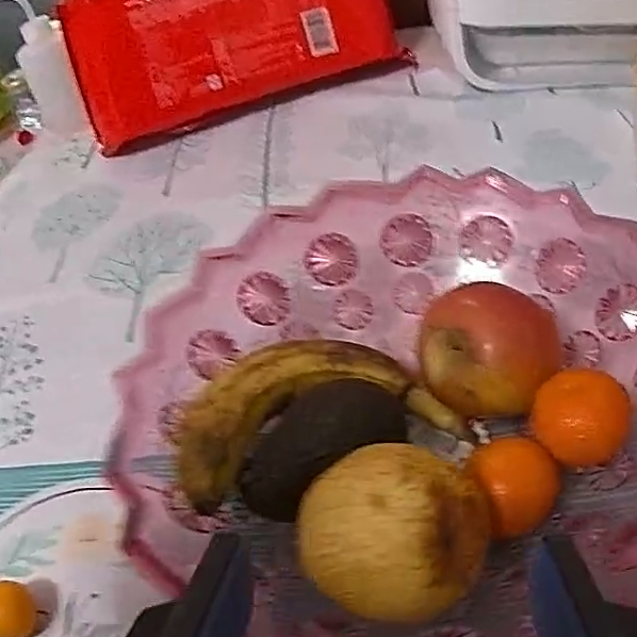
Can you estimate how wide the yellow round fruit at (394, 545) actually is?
2.8 in
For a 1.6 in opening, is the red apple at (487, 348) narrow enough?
no
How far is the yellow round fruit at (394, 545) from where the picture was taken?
8.3 in
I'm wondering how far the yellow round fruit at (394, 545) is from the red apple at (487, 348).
4.4 in
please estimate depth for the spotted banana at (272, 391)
11.5 in
